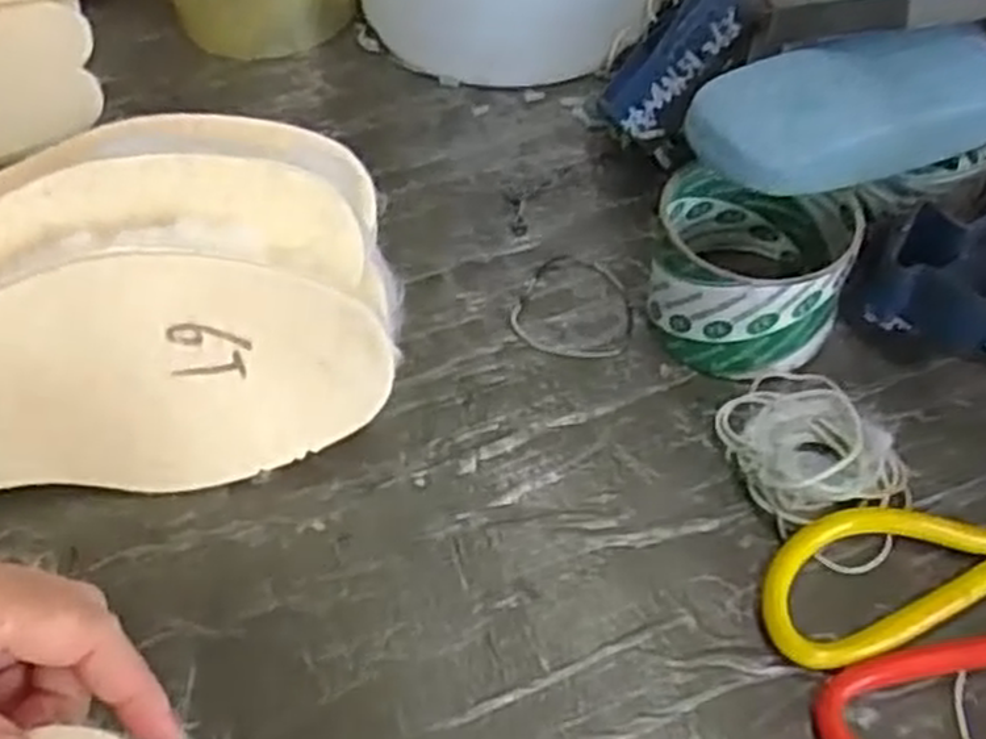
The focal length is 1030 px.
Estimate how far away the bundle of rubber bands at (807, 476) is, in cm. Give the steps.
Opposite edges: (751, 384), (891, 551)
True span ~ 8.7 cm
Apparent span = sqrt((891 - 751)**2 + (551 - 384)**2) = 218 px
Depth = focal length * true span / apparent span = 1030 * 8.7 / 218 = 41.1 cm
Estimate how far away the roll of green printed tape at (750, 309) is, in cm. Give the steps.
Opposite edges: (658, 207), (857, 256)
True span ~ 8.9 cm
Apparent span = sqrt((857 - 658)**2 + (256 - 207)**2) = 205 px
Depth = focal length * true span / apparent span = 1030 * 8.9 / 205 = 44.7 cm
